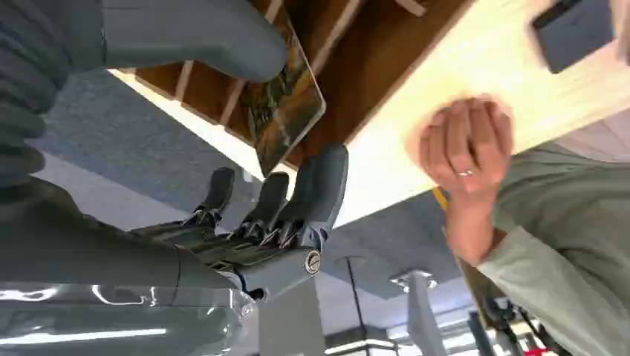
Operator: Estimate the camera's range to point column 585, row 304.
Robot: Somewhere near 0.414 meters.
